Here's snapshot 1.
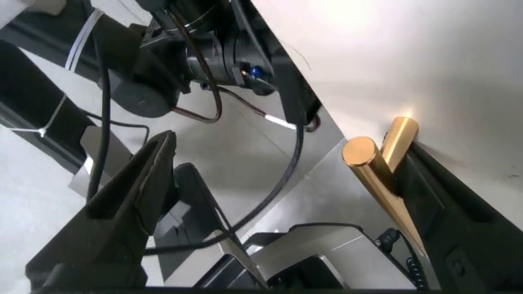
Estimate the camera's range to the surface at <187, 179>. 636 millimetres
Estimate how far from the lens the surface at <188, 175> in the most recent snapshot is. 644 millimetres
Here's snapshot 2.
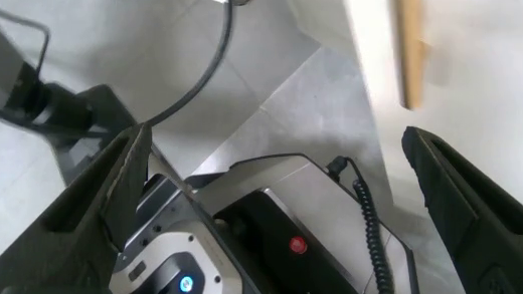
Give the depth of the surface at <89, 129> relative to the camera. 576 millimetres
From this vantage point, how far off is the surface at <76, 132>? 546 millimetres
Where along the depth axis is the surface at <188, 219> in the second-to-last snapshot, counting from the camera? 579 millimetres
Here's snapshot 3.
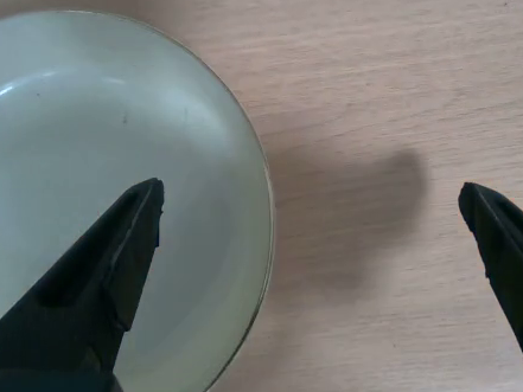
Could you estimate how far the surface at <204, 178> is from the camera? 151 millimetres
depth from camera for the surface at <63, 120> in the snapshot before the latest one 527 millimetres
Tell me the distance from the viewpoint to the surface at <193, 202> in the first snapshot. 600 millimetres
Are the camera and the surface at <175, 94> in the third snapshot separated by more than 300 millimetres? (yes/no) no
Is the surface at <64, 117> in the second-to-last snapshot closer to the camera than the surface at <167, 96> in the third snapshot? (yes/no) no
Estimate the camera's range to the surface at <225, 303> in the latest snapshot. 143 millimetres
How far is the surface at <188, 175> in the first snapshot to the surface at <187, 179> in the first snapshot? 12 millimetres
